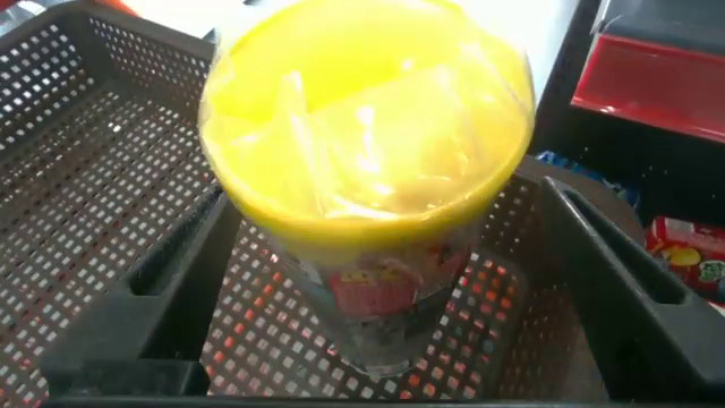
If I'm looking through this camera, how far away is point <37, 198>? 33.1cm.
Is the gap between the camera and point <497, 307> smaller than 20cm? No.
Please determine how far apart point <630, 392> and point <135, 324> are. 10.6cm.
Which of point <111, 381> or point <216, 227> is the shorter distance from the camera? Point <111, 381>.
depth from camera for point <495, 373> 25.1cm.
